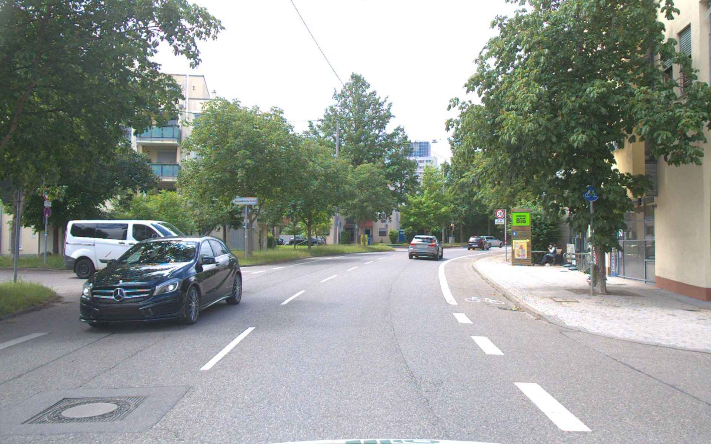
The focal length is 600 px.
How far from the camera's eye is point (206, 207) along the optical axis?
42943mm

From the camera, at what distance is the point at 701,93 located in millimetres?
14340

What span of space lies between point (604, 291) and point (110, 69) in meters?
13.9

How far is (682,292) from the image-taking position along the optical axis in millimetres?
17239

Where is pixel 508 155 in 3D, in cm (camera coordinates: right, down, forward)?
(403, -164, 1643)

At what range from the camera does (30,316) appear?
12333mm

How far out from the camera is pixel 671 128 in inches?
577

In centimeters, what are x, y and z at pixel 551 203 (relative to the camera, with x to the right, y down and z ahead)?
(556, -41, 1751)

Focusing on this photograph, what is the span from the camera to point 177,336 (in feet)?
30.0

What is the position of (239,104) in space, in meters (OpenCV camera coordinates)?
(-6.79, -6.04, 33.27)

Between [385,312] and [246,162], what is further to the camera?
[246,162]

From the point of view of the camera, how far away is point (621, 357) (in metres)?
8.04

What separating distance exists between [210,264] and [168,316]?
1566mm

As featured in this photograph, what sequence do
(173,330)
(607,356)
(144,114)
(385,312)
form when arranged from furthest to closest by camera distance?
(144,114)
(385,312)
(173,330)
(607,356)

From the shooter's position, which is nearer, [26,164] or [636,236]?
[26,164]

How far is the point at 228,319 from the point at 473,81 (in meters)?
9.86

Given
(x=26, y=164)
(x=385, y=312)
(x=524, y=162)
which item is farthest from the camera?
(x=524, y=162)

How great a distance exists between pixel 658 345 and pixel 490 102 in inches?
487

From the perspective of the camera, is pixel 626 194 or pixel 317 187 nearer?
pixel 626 194

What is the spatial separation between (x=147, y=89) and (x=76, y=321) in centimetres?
510

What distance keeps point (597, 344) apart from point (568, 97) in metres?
8.24

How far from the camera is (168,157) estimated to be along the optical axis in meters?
50.3

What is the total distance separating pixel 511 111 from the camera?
1697cm
